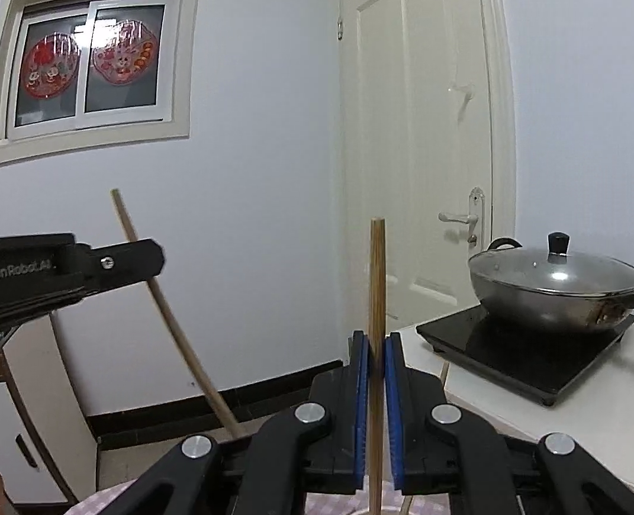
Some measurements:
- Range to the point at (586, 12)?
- Approximately 21 inches.
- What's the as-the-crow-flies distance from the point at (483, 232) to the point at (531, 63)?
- Approximately 20 inches.
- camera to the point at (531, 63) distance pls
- Approximately 28 inches.
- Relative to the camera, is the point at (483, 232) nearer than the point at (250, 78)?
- Yes.
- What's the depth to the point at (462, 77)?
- Approximately 36 inches.
